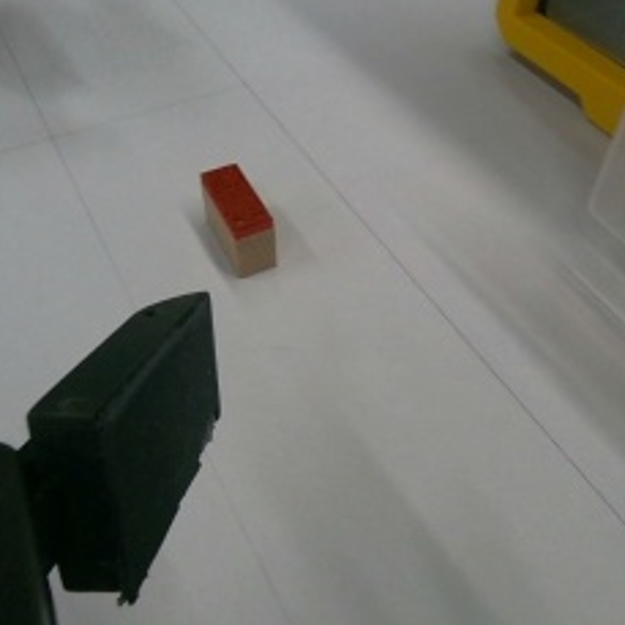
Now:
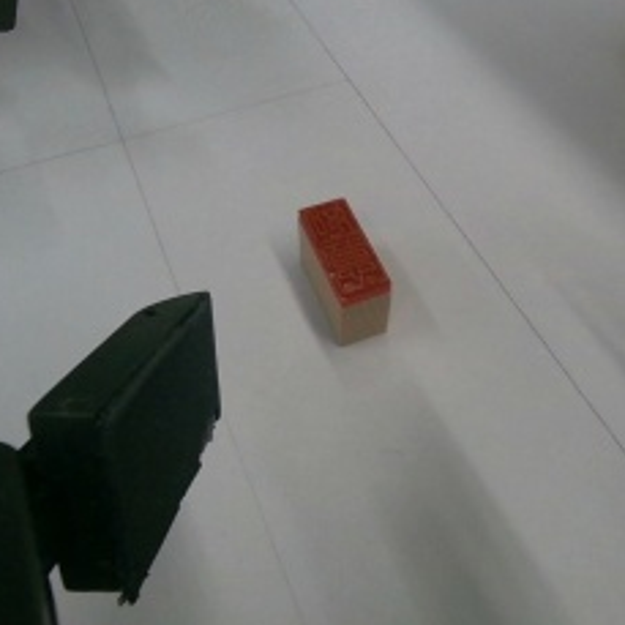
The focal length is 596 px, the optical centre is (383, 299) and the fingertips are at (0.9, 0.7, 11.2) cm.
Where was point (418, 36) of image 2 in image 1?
[303, 48]
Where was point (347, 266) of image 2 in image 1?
[237, 209]
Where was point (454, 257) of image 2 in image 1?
[331, 209]
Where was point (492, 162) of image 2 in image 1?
[363, 139]
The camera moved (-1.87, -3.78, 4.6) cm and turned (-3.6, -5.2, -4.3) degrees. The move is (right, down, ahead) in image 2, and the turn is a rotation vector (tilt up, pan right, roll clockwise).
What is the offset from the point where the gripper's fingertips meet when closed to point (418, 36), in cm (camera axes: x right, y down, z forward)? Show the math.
Same point in image 1: (303, 48)
Lens distortion: small
Without the rotation = (303, 48) rotated by (3.6, 5.2, 4.3) degrees = (377, 1)
Disparity in x = 377 - 418 = -41 px
Pixels from centre = 377 - 383 = -6 px
Depth = (focal length · move right - pixels from centre · move ahead) / disparity = (596 · (-1.87) - (-6) · 4.6) / (-41) = (-1114.52 - (-27.6)) / (-41) = -1086.92 / (-41) = 26.5 cm
Right of the camera = (x - centre x) · depth / focal length = (418 - 383) · 26.5 / 596 = 1.6 cm
Down from the camera = (y - centre y) · depth / focal length = (36 - 299) · 26.5 / 596 = -11.7 cm
From the fingertips = (right, down, depth) - fingertips = (1.6, -11.7, 26.5) - (0.9, 0.7, 11.2) = (0.7, -12.4, 15.3) cm
Between the fingers? no
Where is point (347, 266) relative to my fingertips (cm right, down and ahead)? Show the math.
Same point in image 1: (237, 209)
Lens distortion: small
Without the rotation = (237, 209) rotated by (3.6, 5.2, 4.3) degrees = (300, 164)
Disparity in y = 164 - 266 = -102 px
Pixels from centre = 164 - 299 = -135 px
Depth = (focal length · move down - pixels from centre · move ahead) / disparity = (596 · (-3.78) - (-135) · 4.6) / (-102) = (-2252.88 - (-621)) / (-102) = -1631.88 / (-102) = 16.0 cm
Right of the camera = (x - centre x) · depth / focal length = (347 - 383) · 16.0 / 596 = -1.0 cm
Down from the camera = (y - centre y) · depth / focal length = (266 - 299) · 16.0 / 596 = -0.9 cm
From the fingertips = (right, down, depth) - fingertips = (-1.0, -0.9, 16.0) - (0.9, 0.7, 11.2) = (-1.9, -1.6, 4.8) cm
Between the fingers? no
